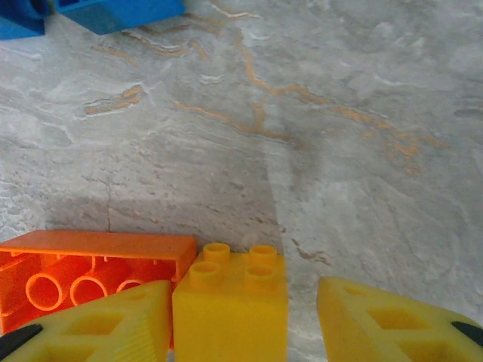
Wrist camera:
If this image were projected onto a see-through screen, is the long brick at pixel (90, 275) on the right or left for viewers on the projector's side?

left

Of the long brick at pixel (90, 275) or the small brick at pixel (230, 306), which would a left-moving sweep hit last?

the long brick

